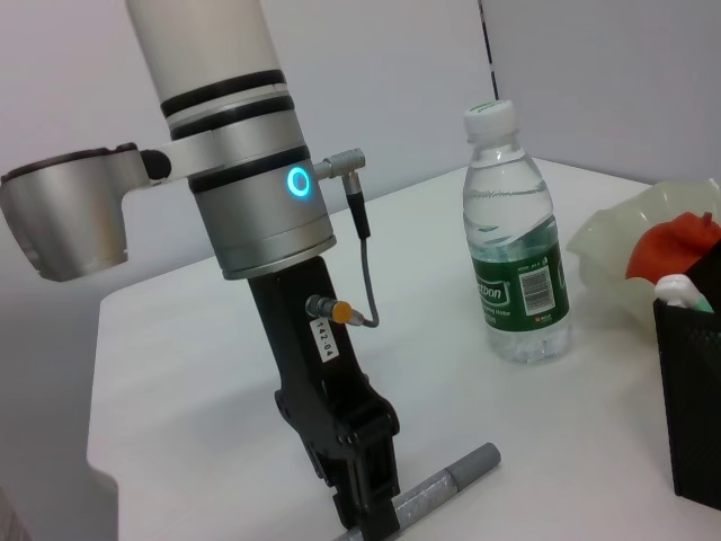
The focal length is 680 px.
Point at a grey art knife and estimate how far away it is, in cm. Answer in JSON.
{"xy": [447, 481], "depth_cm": 38.0}
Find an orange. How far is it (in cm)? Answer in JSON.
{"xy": [674, 242], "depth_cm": 47.7}
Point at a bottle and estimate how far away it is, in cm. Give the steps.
Pixel: (512, 258)
Edges: (485, 104), (537, 361)
Size in the image = √((537 − 485)² + (361 − 104)²) = 262 px
Physical size ≈ 18.0 cm
Depth = focal length × physical size / size in the image = 680 × 18.0 / 262 = 46.7 cm
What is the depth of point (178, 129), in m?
0.30
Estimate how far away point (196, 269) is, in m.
0.89
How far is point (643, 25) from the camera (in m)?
0.67
